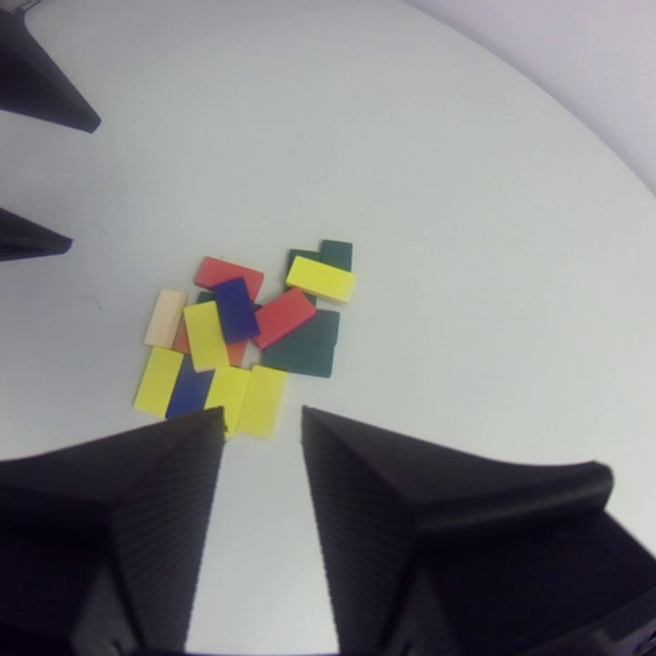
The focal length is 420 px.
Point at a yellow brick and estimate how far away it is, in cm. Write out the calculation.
Location: (314, 276)
Opposite edges: (290, 269), (351, 289)
Apparent size = sqrt((351 - 290)**2 + (289 - 269)**2) = 64 px
Actual size ~ 4.1 cm
Depth = focal length * actual size / apparent size = 420 * 4.1 / 64 = 26.9 cm
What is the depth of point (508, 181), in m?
0.319
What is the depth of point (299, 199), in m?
0.307
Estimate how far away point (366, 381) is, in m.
0.249
